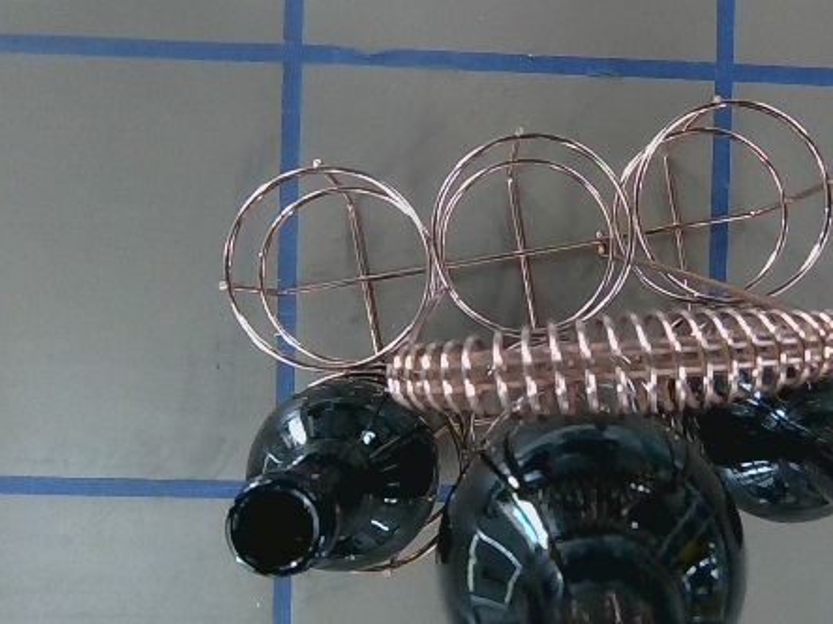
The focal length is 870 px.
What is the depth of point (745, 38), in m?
0.480
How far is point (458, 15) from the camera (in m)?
0.471
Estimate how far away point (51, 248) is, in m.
0.466
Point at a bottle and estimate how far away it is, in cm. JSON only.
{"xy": [336, 495], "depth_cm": 23.9}
